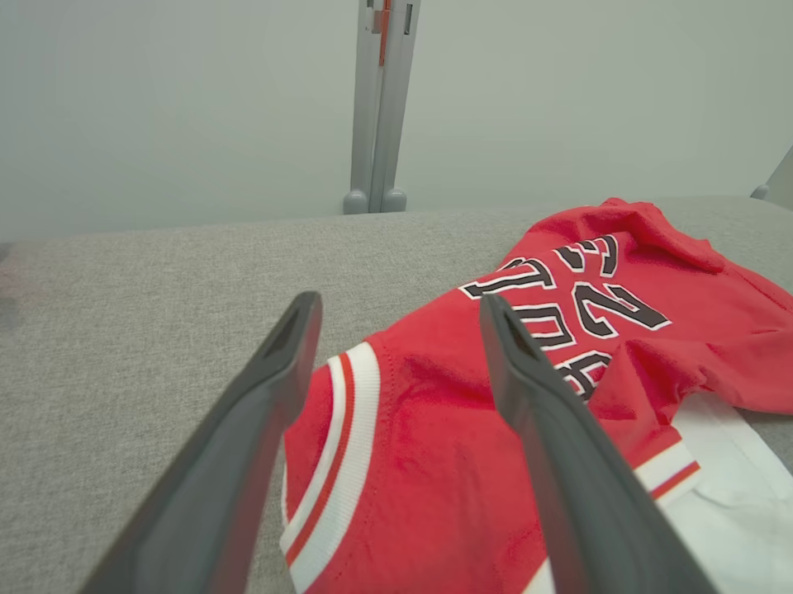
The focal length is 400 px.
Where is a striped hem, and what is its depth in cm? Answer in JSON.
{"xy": [347, 461], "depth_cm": 13.5}
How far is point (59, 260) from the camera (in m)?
0.267
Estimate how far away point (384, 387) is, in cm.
14.9
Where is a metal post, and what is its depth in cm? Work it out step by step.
Position in the image: (368, 100)
Endpoints: (353, 105), (404, 108)
Size in pixels = sqrt((404 - 353)^2 + (108 - 105)^2) = 51 px
Physical size: about 7.5 cm
Distance from the camera = focal length * physical size / size in pixels = 400 * 7.5 / 51 = 58.8 cm
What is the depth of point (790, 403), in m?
0.215
